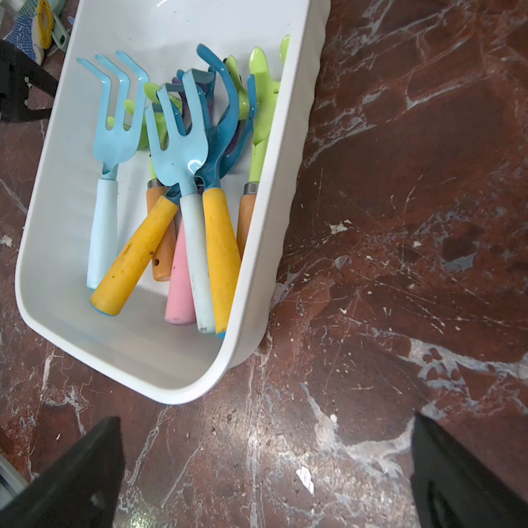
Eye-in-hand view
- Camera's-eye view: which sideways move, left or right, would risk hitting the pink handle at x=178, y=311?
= left
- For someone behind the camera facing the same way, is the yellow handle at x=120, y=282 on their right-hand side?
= no
